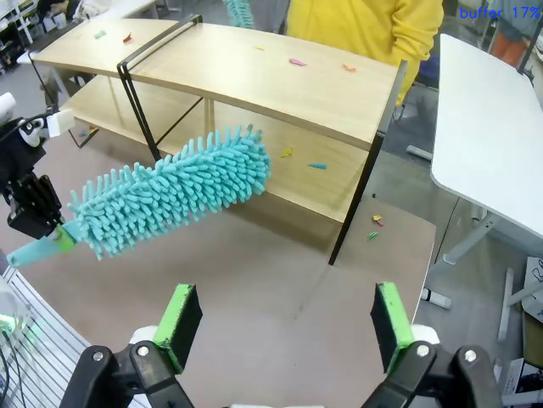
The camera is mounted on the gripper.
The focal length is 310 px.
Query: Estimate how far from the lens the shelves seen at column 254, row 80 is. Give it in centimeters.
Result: 41.6 centimeters.
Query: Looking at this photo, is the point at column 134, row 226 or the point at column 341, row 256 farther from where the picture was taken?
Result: The point at column 341, row 256.
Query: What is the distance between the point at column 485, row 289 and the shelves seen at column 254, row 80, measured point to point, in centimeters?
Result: 149.6 centimeters.
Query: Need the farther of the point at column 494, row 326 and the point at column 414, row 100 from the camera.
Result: The point at column 414, row 100.
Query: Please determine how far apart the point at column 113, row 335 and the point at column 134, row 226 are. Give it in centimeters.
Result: 30.9 centimeters.
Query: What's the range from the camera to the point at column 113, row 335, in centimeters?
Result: 51.9 centimeters.
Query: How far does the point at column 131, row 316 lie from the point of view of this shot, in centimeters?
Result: 54.6 centimeters.
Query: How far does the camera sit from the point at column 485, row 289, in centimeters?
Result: 126.3 centimeters.
